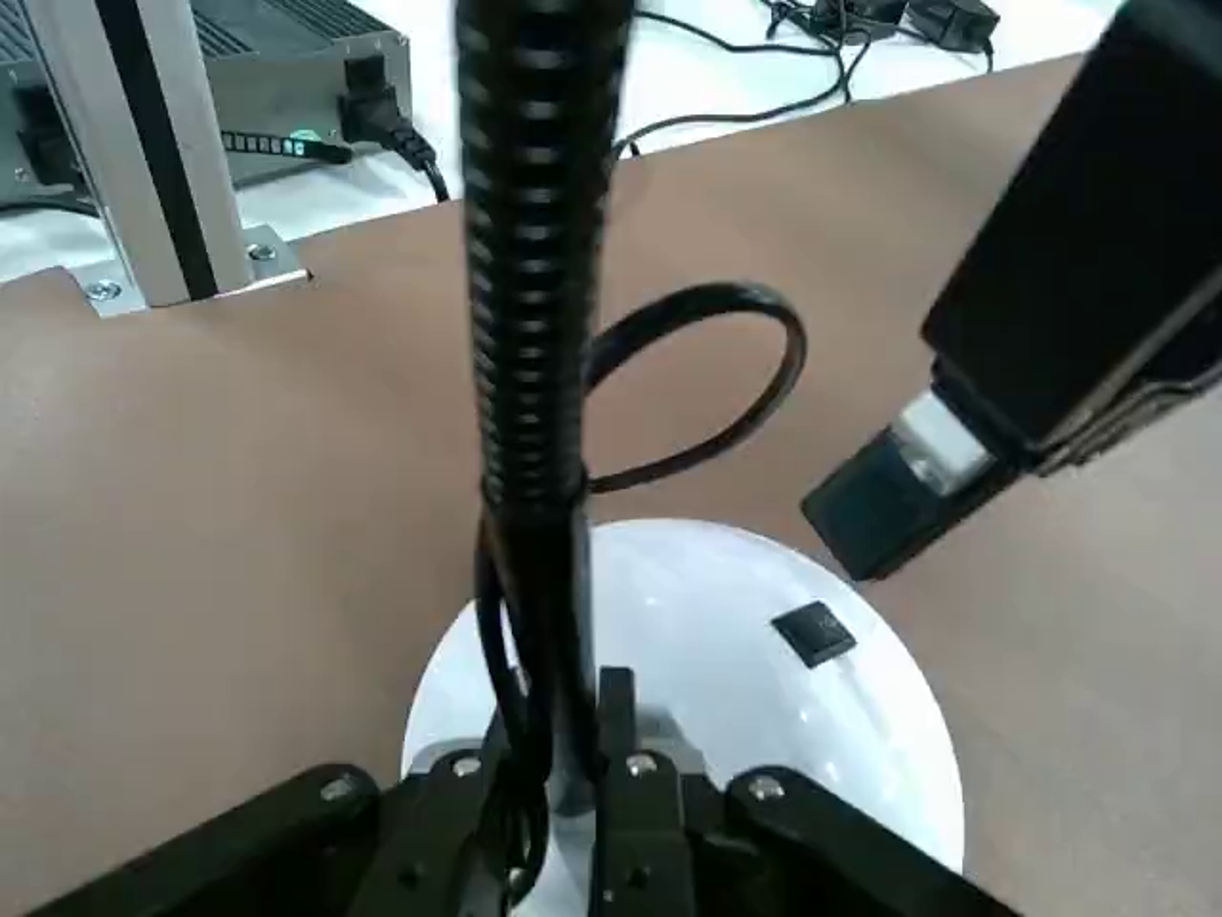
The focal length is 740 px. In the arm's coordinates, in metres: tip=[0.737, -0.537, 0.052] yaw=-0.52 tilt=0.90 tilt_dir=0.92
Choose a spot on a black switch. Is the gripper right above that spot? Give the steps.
Black switch: pixel (816, 633)
Where the gripper would land: (555, 785)
Offset right in the image ≈ 0.068 m
Offset up in the image ≈ 0.039 m
Image right, in the arm's axes = (cos(yaw), sin(yaw)) = (cos(-0.52), sin(-0.52)) = (0.868, -0.497)
Image up, in the arm's axes = (-sin(yaw), cos(yaw)) = (0.497, 0.868)
Move = offset right × image right + offset up × image up = 0.068 × (0.868, -0.497) + 0.039 × (0.497, 0.868) = (0.078, 0.000) m
New position = tip + move = (0.737, -0.537) + (0.078, 0.000) = (0.815, -0.537) m
Distance to move = √(0.078² + 0.000²) = 0.078 m
Lined up (within 0.02 m)? 0.078 ≥ 0.02, so no
